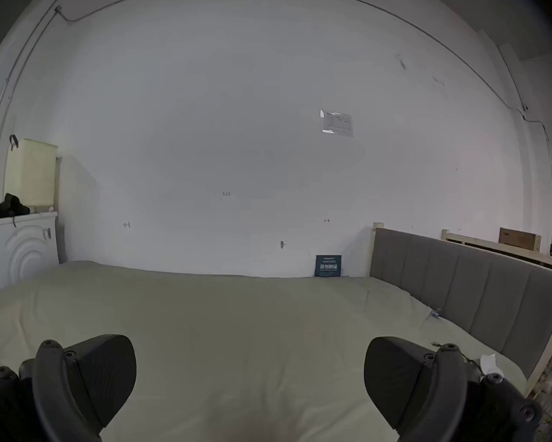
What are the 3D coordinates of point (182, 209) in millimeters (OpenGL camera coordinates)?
(-543, 73, -1113)

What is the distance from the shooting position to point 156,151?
1067mm

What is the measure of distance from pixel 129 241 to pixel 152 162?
52.1 cm

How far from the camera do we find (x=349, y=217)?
1270 millimetres

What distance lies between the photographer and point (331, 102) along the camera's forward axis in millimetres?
1214

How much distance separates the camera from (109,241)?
1.043 meters

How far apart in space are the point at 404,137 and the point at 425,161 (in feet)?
0.864

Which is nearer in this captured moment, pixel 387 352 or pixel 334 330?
pixel 387 352

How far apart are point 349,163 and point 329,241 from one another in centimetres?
51.5

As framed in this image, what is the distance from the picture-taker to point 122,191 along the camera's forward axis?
1044 millimetres

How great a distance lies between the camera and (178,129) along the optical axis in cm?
108.0

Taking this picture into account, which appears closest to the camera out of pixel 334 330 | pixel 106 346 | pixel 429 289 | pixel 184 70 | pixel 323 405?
pixel 106 346

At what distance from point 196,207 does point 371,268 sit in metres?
1.135

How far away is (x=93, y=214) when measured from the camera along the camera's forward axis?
3.321 ft

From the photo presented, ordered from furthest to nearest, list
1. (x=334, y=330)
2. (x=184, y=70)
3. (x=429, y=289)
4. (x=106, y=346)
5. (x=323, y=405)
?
(x=184, y=70) → (x=429, y=289) → (x=334, y=330) → (x=323, y=405) → (x=106, y=346)

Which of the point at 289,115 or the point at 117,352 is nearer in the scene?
the point at 117,352

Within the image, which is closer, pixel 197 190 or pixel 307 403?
pixel 307 403

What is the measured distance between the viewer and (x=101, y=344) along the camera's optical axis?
0.050 meters

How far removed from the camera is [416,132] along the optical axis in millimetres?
1326

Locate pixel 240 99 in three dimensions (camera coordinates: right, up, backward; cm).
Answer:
(-20.2, 76.0, -112.6)

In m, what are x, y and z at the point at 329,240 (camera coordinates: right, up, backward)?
(0.336, -0.115, -1.259)

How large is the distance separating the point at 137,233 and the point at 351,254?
1377mm

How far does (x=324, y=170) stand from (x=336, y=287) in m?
0.687
